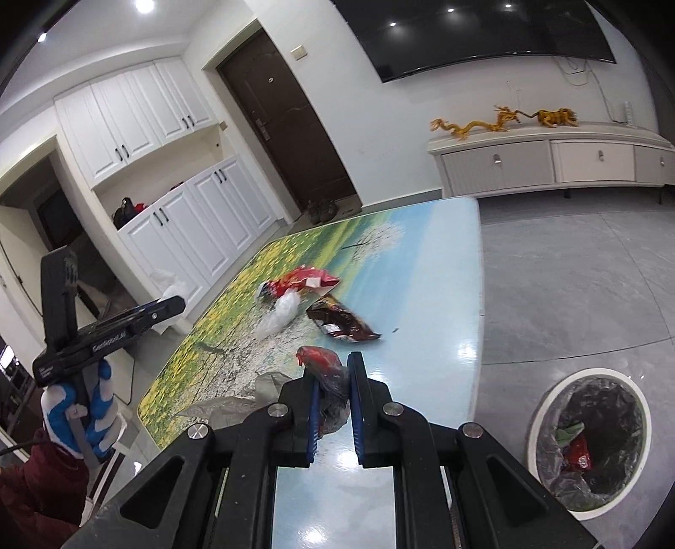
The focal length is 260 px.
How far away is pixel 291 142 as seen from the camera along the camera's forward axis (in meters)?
2.193

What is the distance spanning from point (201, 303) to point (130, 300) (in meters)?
1.599

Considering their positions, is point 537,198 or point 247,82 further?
point 247,82

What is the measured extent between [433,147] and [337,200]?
1445 mm

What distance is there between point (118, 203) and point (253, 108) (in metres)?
1.564

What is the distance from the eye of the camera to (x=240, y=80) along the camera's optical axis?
180.2 cm

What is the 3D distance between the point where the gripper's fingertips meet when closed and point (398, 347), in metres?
0.147

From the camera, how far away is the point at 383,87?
1.102 meters

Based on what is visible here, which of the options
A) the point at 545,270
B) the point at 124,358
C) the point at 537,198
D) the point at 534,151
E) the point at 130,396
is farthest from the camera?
the point at 124,358

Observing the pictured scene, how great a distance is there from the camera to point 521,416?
0.465 m

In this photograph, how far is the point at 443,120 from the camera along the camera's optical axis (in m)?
1.111

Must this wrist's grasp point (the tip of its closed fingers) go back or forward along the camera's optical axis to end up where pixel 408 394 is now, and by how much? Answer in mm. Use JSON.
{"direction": "forward", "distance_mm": 84}

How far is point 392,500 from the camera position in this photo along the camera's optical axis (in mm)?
145

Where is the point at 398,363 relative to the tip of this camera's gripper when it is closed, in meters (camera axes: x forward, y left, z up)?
(0.115, -0.062, -0.032)

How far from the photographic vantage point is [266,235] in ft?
8.186

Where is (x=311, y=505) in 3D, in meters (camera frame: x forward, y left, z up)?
(0.165, 0.018, -0.177)

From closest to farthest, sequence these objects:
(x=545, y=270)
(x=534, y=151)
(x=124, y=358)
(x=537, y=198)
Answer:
(x=545, y=270), (x=534, y=151), (x=537, y=198), (x=124, y=358)

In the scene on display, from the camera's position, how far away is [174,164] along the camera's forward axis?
1869 millimetres

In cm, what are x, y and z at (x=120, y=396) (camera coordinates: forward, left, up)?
(134.1, 159.8, -76.6)

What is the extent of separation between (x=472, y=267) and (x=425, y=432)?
0.910ft

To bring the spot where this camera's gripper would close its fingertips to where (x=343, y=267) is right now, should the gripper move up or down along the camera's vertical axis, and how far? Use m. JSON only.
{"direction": "up", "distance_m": 0.082}

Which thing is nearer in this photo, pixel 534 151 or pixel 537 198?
pixel 534 151

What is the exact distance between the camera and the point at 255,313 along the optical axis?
0.462 meters

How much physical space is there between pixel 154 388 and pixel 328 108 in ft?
5.415

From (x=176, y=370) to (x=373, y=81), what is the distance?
1605mm

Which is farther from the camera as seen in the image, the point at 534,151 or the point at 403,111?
the point at 403,111

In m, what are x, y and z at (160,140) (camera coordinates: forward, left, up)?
(1.497, 1.419, 1.260)
